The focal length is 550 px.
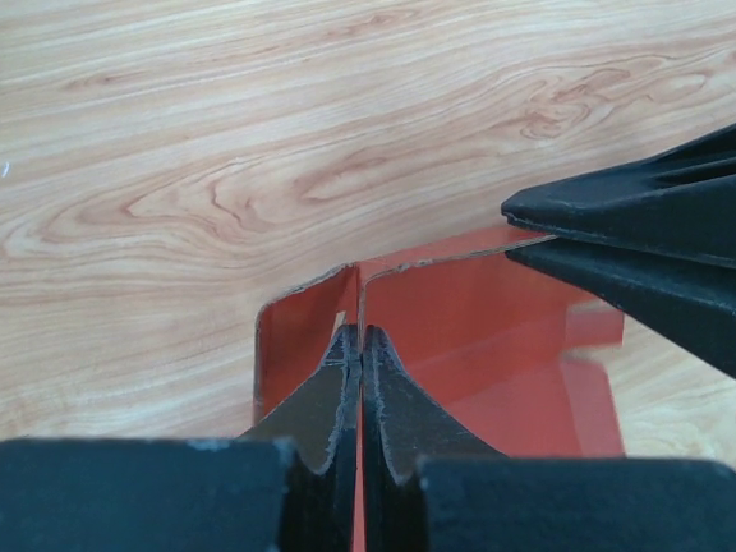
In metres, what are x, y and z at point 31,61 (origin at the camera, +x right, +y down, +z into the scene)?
(-0.163, -0.104, 0.263)

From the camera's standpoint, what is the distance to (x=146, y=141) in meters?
0.265

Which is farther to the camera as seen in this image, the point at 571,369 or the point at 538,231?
the point at 571,369

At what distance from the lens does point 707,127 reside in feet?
1.060

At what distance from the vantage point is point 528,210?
0.500 ft

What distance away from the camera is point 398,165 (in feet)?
0.936

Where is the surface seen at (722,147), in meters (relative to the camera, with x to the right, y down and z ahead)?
(0.095, -0.035, 0.147)

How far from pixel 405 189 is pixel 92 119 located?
0.156m

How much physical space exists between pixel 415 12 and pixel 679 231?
23.1cm

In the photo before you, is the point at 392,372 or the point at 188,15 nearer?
the point at 392,372

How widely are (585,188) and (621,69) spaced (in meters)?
0.215

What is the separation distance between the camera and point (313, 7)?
0.967 ft

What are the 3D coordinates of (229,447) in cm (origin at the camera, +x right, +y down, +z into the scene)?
(-0.9, 1.1, 3.4)

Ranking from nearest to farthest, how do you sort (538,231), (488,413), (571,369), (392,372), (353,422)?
1. (353,422)
2. (392,372)
3. (538,231)
4. (488,413)
5. (571,369)

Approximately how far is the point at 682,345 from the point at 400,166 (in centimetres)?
17.7

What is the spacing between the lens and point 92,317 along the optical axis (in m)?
0.246

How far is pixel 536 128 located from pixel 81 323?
0.250m

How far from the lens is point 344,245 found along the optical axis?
0.272 meters

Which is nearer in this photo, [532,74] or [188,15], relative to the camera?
[188,15]

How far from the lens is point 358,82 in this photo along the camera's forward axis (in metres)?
0.291

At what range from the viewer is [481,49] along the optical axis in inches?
12.10

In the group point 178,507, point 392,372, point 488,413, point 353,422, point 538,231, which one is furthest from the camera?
point 488,413

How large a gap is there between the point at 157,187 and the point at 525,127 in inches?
7.68
